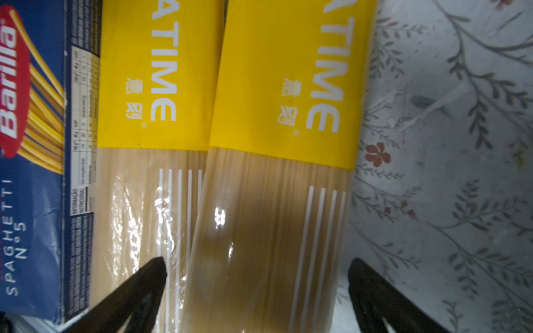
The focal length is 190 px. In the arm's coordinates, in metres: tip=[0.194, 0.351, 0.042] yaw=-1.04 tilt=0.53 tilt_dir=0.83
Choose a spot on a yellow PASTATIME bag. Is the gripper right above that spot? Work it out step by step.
Yellow PASTATIME bag: at (289, 102)
Going straight down, the gripper lands at: (254, 268)
Error right in the picture ≈ 0.018 m
Error up in the picture ≈ 0.079 m
Picture right, in the arm's axes = (cos(yaw), sin(yaw)) = (cos(-1.04), sin(-1.04)) = (0.506, -0.862)
Picture up, in the arm's axes = (-sin(yaw), cos(yaw)) = (0.862, 0.506)
Move = error right × picture right + error up × picture up = 0.018 × (0.506, -0.862) + 0.079 × (0.862, 0.506) = (0.077, 0.024) m
Target = tip + move = (0.194, 0.351) + (0.077, 0.024) = (0.271, 0.375) m
Distance to move = √(0.077² + 0.024²) = 0.081 m
Lined up (within 0.02 m)? 0.081 ≥ 0.02, so no
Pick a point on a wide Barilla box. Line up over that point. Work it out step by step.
Wide Barilla box: at (48, 30)
Going straight down, the gripper lands at: (254, 268)
Error right in the picture ≈ -0.121 m
Error up in the picture ≈ 0.126 m
Picture right, in the arm's axes = (cos(yaw), sin(yaw)) = (cos(-1.04), sin(-1.04)) = (0.506, -0.862)
Picture up, in the arm's axes = (-sin(yaw), cos(yaw)) = (0.862, 0.506)
Move = error right × picture right + error up × picture up = -0.121 × (0.506, -0.862) + 0.126 × (0.862, 0.506) = (0.047, 0.168) m
Target = tip + move = (0.194, 0.351) + (0.047, 0.168) = (0.241, 0.519) m
Distance to move = √(0.047² + 0.168²) = 0.174 m
Lined up already (within 0.02 m)? 0.174 ≥ 0.02, so no
